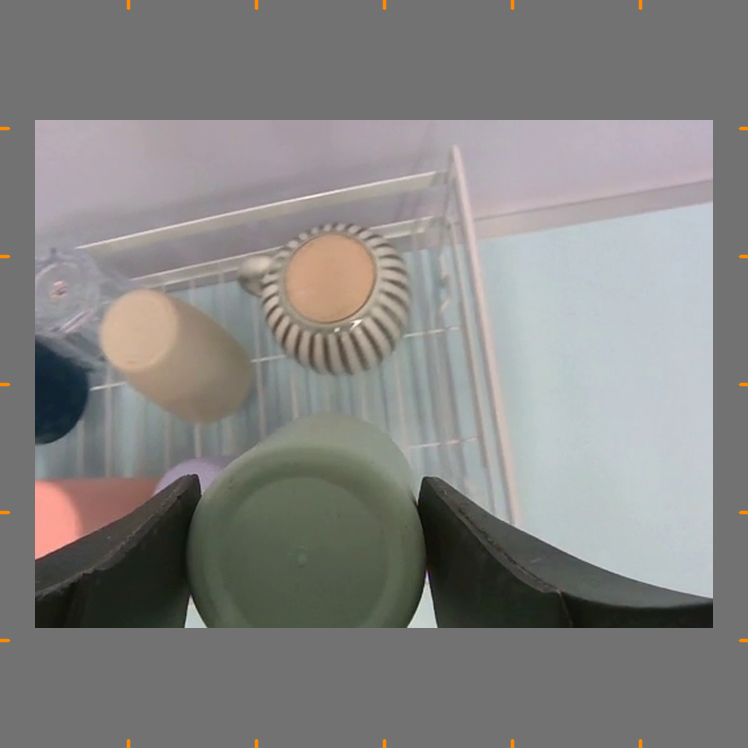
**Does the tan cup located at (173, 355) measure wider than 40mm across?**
yes

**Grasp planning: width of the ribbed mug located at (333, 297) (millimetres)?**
roughly 94mm

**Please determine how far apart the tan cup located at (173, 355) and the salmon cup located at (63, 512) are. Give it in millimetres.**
roughly 106mm

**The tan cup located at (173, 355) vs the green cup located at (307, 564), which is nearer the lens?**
the green cup

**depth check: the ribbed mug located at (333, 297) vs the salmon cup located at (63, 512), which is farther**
the ribbed mug

